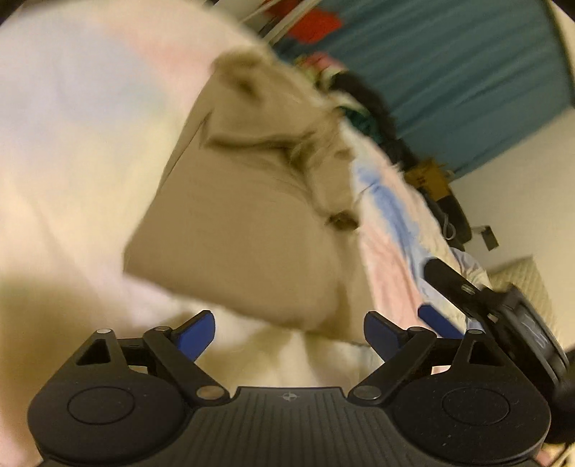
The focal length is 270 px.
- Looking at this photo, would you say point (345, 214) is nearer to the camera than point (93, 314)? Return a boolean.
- false
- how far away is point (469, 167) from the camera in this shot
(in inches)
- approximately 73.9 in
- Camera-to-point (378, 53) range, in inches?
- approximately 49.7 in
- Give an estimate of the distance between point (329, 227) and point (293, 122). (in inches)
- approximately 5.8 in
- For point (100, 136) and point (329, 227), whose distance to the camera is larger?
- point (329, 227)
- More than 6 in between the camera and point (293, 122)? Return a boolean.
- true
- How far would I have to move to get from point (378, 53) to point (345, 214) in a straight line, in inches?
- approximately 62.4 in
